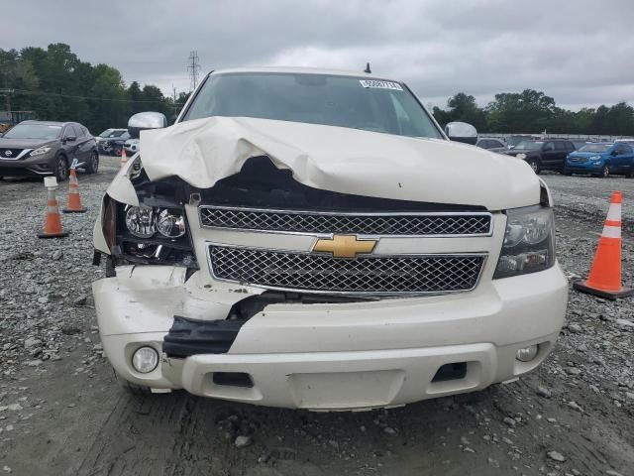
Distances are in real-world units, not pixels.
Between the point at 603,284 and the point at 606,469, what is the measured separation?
281cm

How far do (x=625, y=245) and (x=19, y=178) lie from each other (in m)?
13.9

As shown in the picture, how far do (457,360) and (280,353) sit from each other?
673 millimetres

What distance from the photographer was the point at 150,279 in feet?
7.03

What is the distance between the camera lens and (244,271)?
83.5 inches

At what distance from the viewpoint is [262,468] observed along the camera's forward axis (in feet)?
7.38

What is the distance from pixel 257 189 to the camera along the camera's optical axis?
2.14m

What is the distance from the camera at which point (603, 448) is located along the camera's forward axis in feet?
8.06

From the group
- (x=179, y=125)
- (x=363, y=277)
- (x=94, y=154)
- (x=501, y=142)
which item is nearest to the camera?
(x=363, y=277)

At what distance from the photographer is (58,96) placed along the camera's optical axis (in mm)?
79562

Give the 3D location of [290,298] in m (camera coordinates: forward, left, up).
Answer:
(2.12, 0.10, -0.24)

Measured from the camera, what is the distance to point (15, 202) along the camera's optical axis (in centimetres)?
984

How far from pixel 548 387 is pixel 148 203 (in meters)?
2.38

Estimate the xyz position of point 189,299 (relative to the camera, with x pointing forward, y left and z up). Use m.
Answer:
(2.06, 0.49, -0.24)

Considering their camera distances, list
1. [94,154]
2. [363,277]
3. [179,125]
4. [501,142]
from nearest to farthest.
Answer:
[363,277], [179,125], [94,154], [501,142]

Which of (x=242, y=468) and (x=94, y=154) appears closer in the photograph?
(x=242, y=468)

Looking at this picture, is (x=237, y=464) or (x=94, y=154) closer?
(x=237, y=464)

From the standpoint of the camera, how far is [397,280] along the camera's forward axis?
2117 millimetres

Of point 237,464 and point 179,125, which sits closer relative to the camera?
point 237,464

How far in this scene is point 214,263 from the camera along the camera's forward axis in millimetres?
2141

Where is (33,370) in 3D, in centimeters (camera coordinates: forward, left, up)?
(309, 164, -76)

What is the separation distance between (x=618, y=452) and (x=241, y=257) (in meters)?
1.92

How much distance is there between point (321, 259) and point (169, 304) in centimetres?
62
